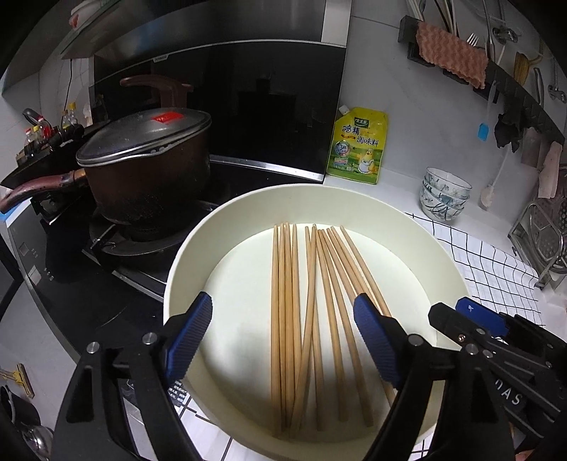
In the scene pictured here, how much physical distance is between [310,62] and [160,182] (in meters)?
0.350

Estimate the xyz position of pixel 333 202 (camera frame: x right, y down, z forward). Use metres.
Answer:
(0.068, -0.047, 0.284)

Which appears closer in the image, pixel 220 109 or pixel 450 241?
pixel 450 241

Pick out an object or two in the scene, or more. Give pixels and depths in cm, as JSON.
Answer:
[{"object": "chopsticks", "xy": [312, 319], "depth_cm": 19.4}, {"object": "white basin", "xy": [353, 203], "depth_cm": 27.9}, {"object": "lidded pot", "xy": [142, 167], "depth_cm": 17.7}]

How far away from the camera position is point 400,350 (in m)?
0.064

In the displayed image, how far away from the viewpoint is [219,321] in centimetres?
18.8

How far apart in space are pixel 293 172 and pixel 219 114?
22.5cm

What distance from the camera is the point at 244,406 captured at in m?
0.132

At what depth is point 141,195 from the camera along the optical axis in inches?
7.79

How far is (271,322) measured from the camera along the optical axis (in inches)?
7.43

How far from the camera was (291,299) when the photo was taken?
209mm

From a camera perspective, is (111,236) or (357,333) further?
(111,236)

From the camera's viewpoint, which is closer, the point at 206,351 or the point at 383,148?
the point at 206,351

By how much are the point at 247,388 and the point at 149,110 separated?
336mm

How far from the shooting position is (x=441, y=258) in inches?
8.22

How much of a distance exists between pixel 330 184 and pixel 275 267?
0.289 metres

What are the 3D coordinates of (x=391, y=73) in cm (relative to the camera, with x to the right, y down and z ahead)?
(24.2, -36.8, 33.6)

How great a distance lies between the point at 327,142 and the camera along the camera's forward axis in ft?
1.368
